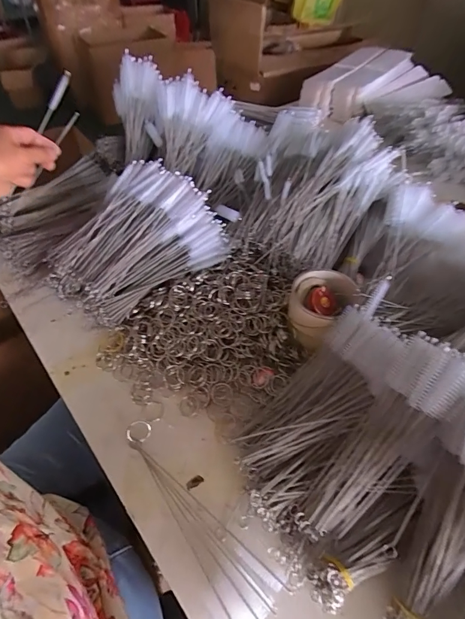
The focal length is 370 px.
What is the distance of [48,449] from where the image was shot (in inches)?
19.98

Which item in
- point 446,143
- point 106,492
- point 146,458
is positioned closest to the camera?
point 146,458

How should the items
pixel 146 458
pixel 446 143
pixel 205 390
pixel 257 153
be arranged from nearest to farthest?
1. pixel 146 458
2. pixel 205 390
3. pixel 257 153
4. pixel 446 143

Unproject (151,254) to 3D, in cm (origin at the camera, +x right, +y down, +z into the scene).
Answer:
(-11.1, -7.5, 50.7)

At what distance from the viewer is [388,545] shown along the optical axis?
12.46 inches

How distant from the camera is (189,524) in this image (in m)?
0.354

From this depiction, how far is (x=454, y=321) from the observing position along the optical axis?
444mm

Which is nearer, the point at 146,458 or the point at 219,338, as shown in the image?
the point at 146,458

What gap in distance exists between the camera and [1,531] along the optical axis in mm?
216

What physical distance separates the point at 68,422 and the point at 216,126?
1.777ft

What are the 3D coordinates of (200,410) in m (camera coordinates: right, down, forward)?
(-0.037, 0.117, 0.430)

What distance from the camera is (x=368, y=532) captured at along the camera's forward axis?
328 millimetres

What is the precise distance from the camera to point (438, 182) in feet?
2.501

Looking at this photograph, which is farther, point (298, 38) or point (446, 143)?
point (298, 38)

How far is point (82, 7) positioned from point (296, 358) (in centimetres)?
247.5

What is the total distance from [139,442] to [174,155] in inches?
18.70

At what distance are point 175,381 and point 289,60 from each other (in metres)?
1.124

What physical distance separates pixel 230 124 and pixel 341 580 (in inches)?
25.59

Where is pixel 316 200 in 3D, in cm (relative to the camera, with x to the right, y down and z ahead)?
(11.9, -15.4, 52.4)

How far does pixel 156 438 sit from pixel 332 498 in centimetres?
19.1

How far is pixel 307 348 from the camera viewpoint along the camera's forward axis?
0.464m

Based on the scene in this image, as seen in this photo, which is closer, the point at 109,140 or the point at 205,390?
the point at 205,390

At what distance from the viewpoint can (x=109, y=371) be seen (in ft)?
1.518
